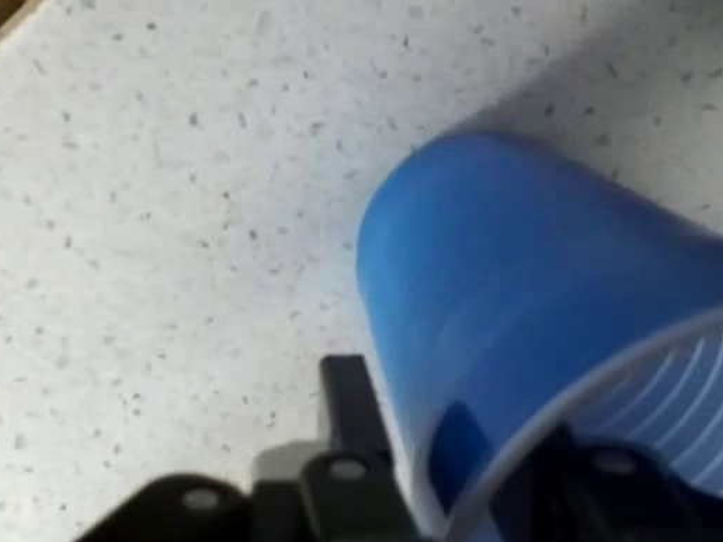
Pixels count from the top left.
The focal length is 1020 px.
Operator: How far are the spot at pixel (111,461) and the spot at pixel (294,340) from each other?
Options: 3.2 centimeters | 5.8 centimeters
Robot: 5.8 centimeters
Operator: How far is it from the spot at pixel (108,295) over to the spot at pixel (354,94)?
Options: 4.2 centimeters | 2.3 centimeters | 1.3 centimeters | 7.5 centimeters
Robot: 7.5 centimeters
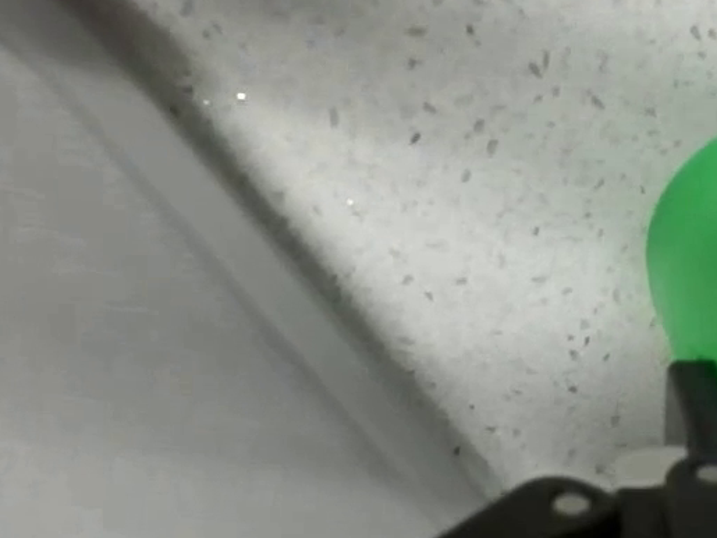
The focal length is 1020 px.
Operator: How far are the spot at pixel (508,420) and the spot at pixel (710,463) from each other?
Options: 29.3 centimeters | 13.5 centimeters
Robot: 13.5 centimeters
Operator: How far is it from the spot at pixel (411,262) over to the spot at pixel (215,9)?
Options: 6.8 centimeters | 56.6 centimeters | 27.9 centimeters | 13.8 centimeters
Robot: 6.8 centimeters
